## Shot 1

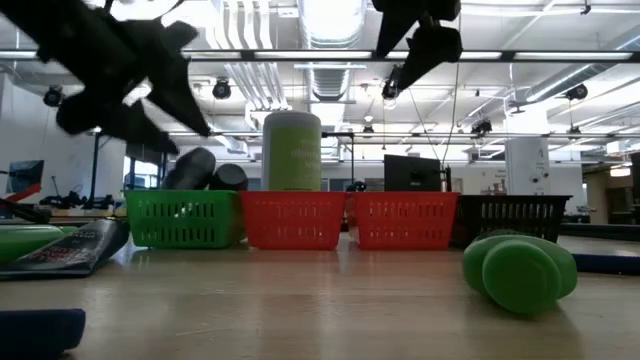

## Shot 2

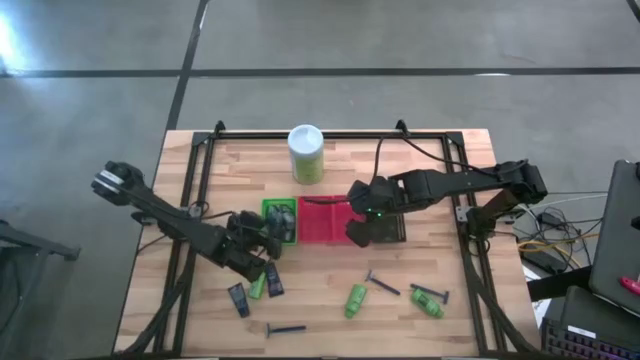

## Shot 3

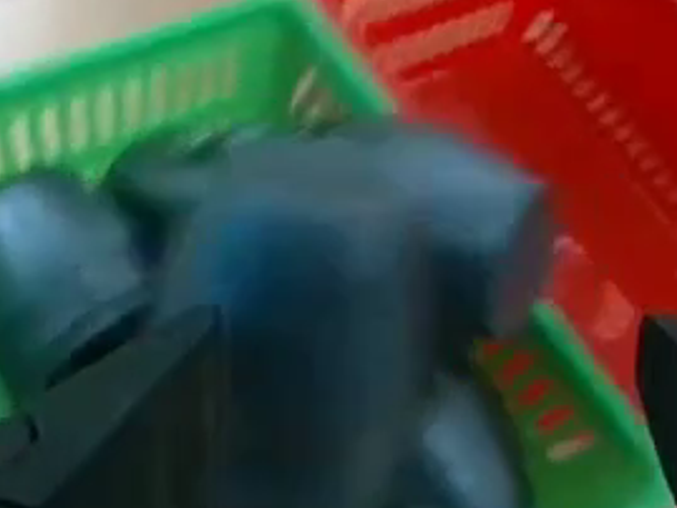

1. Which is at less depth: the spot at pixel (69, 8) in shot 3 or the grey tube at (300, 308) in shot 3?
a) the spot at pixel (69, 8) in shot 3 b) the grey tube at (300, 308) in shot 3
b)
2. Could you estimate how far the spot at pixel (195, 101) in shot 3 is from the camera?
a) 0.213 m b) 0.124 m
a)
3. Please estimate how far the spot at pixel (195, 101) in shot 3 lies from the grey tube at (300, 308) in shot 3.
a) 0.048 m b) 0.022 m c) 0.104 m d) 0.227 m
c)
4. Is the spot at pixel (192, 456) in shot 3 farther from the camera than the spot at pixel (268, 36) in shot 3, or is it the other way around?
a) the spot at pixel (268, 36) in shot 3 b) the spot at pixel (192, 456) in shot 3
a)
